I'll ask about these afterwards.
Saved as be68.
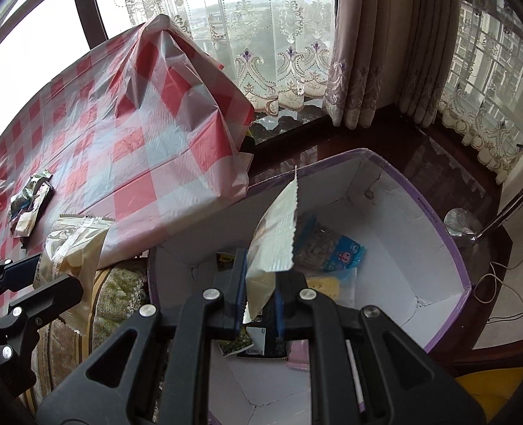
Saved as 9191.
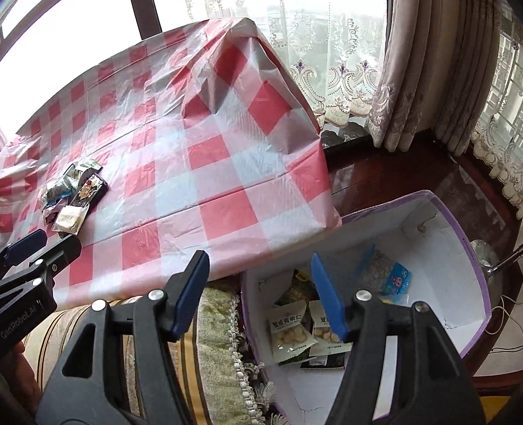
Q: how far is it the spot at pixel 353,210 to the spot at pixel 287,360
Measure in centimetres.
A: 87.7 cm
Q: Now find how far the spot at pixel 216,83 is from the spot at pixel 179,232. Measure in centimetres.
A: 24.5 cm
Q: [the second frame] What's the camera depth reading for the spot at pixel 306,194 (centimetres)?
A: 22.8 cm
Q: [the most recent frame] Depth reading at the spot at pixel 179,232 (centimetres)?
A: 22.1 cm
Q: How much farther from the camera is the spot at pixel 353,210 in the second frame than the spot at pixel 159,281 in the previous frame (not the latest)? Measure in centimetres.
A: 77.8 cm
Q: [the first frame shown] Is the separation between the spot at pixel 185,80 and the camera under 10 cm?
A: No
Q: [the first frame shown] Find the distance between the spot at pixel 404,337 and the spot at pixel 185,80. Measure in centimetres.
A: 30.8 cm
